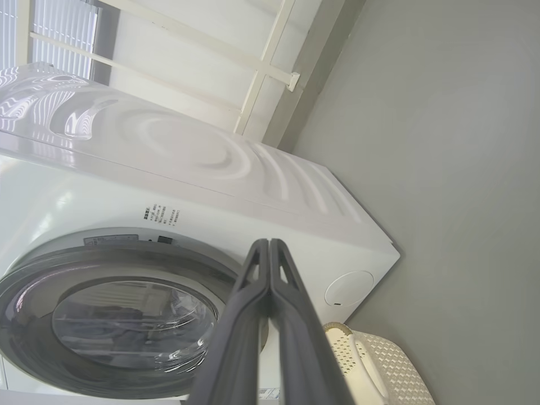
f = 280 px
Farther one, point x=332, y=115 or point x=185, y=169? Point x=332, y=115.
So how far away from us is point x=482, y=214 in this picture? Around 46.8 cm.
In the actual world, point x=139, y=207 is how far from point x=13, y=271? Around 19.3 cm.
So is point x=139, y=207 further from the camera than 70 cm, would you say? Answer yes or no. No.
Estimate the depth separation of point x=466, y=345 relative to point x=13, y=271. Around 6.8 cm.
Measure how far point x=332, y=115 and point x=466, y=345 are from each other. Around 86.4 cm.
Please tell me the depth of point x=175, y=175 as seen from the camera. Around 45.8 cm.
